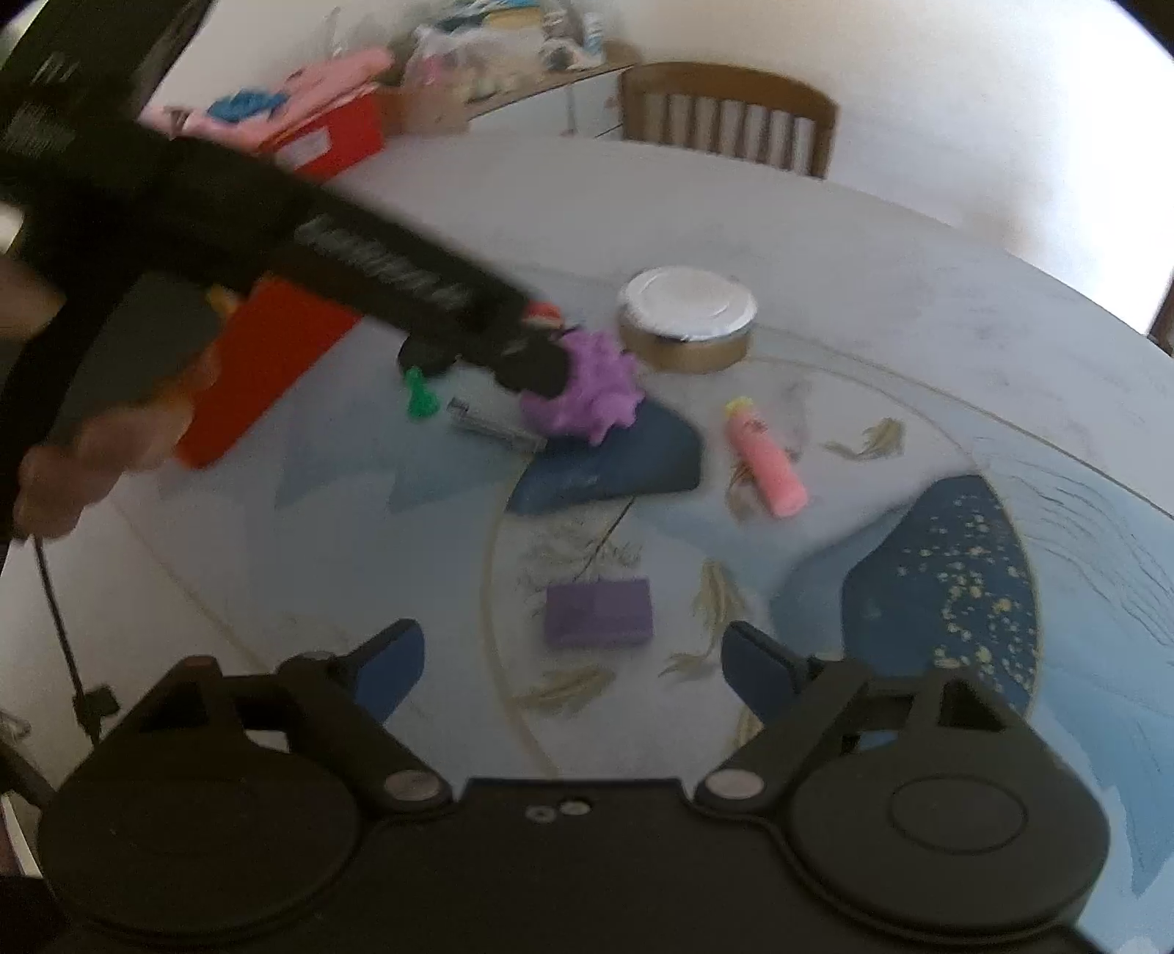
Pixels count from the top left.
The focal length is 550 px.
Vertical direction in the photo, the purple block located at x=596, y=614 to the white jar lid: up.
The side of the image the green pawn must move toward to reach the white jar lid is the right.
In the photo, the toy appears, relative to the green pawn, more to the right.
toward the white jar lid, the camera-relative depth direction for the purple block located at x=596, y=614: farther
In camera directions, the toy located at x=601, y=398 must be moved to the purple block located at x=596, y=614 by 0.3 cm left, 8.2 cm down and 3.3 cm back.
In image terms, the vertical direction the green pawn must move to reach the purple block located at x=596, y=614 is down.
